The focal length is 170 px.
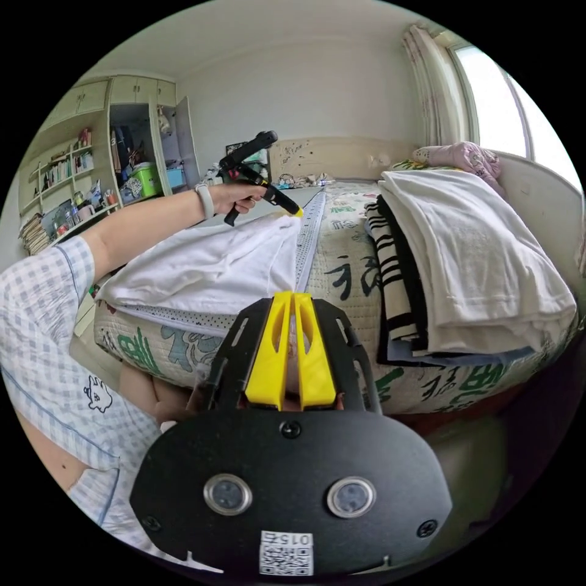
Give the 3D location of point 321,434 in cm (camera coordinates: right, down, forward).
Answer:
(0.8, 4.2, 4.2)

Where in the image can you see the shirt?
[208, 269]

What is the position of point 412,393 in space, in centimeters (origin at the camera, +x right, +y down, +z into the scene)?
(18.5, 15.0, 20.5)

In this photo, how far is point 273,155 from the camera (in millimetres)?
1804

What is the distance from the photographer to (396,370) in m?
0.199

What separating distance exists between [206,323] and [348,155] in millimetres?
2454

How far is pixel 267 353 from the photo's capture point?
0.076 meters

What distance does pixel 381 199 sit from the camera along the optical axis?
0.372 metres

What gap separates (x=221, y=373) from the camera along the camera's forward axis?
6.7cm

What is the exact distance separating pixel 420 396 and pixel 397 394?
4.7 centimetres

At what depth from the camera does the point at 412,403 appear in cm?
21.3

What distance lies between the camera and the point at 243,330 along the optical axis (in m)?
0.086

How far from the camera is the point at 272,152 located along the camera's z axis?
1.774 meters

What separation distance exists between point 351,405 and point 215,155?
3025mm

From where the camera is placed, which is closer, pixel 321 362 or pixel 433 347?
pixel 321 362

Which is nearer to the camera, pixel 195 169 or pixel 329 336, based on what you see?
pixel 329 336

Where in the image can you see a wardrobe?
(122, 177)

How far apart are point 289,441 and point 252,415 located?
0.015 meters

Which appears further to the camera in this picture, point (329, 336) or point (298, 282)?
point (298, 282)
